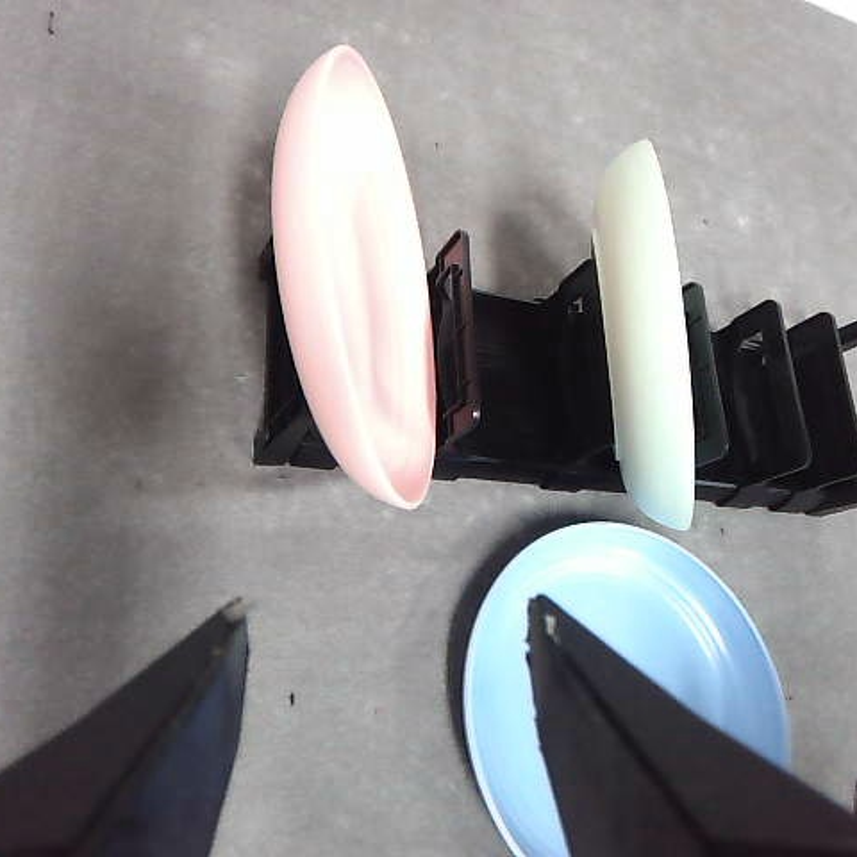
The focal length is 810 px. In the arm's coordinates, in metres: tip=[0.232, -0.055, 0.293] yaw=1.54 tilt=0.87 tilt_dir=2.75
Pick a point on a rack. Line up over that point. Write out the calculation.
Rack: pixel (520, 382)
Spot straight below the gripper: (153, 749)
Offset right in the image ≈ 0.181 m
Offset up in the image ≈ 0.201 m
Image right, in the arm's axes = (cos(yaw), sin(yaw)) = (cos(1.54), sin(1.54)) = (0.031, 1.000)
Image up, in the arm's axes = (-sin(yaw), cos(yaw)) = (-1.000, 0.031)
Move = offset right × image right + offset up × image up = 0.181 × (0.031, 1.000) + 0.201 × (-1.000, 0.031) = (-0.195, 0.187) m
Goal = tip + move = (0.232, -0.055) + (-0.195, 0.187) = (0.037, 0.132) m
Length of the move = √((-0.195)² + 0.187²) = 0.270 m
Lined up to begin with (within 0.02 m)? 0.270 ≥ 0.02, so no
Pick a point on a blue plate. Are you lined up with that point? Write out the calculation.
Blue plate: pixel (645, 645)
Spot straight below the gripper: (153, 749)
Offset right in the image ≈ 0.260 m
Offset up in the image ≈ 0.059 m
Image right, in the arm's axes = (cos(yaw), sin(yaw)) = (cos(1.54), sin(1.54)) = (0.031, 1.000)
Image up, in the arm's axes = (-sin(yaw), cos(yaw)) = (-1.000, 0.031)
Move = offset right × image right + offset up × image up = 0.260 × (0.031, 1.000) + 0.059 × (-1.000, 0.031) = (-0.051, 0.262) m
Goal = tip + move = (0.232, -0.055) + (-0.051, 0.262) = (0.181, 0.207) m
Length of the move = √((-0.051)² + 0.262²) = 0.267 m
Lined up (within 0.02 m)? 0.267 ≥ 0.02, so no
